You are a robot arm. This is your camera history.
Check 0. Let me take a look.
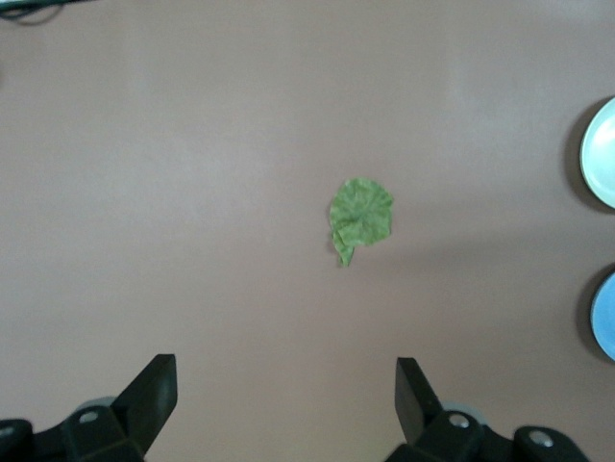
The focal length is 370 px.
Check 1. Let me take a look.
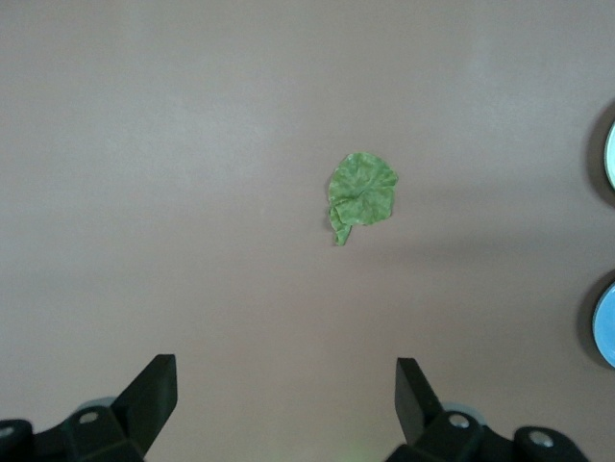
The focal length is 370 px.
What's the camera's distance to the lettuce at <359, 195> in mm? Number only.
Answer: 584
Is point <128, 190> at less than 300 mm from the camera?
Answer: No
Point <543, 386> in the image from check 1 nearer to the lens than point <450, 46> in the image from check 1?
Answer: No
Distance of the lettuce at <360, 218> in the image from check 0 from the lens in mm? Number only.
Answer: 623
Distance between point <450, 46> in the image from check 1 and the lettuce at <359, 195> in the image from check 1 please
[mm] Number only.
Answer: 256
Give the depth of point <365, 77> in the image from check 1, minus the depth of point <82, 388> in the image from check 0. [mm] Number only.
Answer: -104
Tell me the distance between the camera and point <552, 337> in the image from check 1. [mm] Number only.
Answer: 623
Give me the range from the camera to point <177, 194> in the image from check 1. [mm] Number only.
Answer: 598
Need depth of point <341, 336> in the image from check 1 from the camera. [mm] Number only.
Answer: 633
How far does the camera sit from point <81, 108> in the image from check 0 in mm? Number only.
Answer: 611
